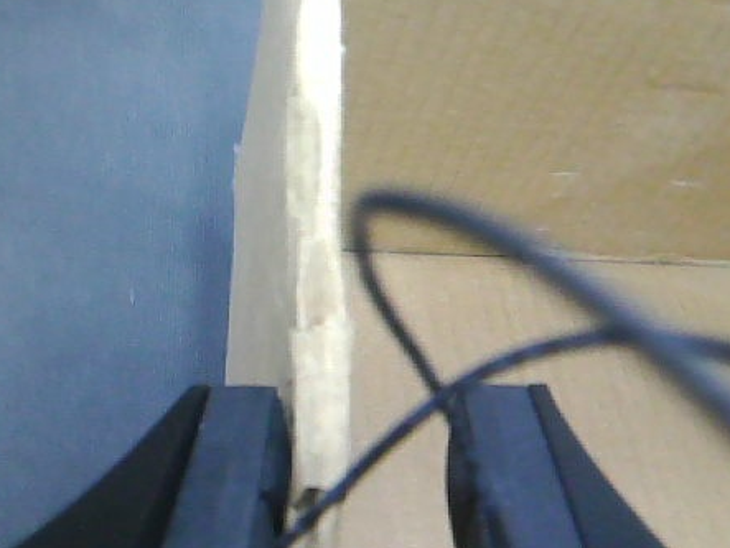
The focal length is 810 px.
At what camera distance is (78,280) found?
537mm

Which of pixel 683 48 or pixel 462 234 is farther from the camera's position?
pixel 462 234

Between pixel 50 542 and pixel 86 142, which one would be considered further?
pixel 86 142

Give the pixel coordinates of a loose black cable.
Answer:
[570, 278]

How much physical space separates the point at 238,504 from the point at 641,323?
12.58 inches

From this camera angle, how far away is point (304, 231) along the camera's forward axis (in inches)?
4.45

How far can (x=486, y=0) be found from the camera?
266 millimetres

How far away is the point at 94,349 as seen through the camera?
51.1 centimetres

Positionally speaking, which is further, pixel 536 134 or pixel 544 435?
pixel 536 134

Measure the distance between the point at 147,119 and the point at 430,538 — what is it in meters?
0.42

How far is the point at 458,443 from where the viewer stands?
0.10 metres

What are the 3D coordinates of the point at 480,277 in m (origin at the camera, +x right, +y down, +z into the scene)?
(0.052, 0.001, 0.367)

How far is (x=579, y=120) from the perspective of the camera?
12.31 inches

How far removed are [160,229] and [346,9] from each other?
12.19 inches

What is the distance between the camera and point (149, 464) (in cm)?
9.1

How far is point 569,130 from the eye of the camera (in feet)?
1.04

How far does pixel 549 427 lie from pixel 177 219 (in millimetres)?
468

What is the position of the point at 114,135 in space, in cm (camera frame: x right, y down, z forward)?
(-18.9, -10.5, 60.8)
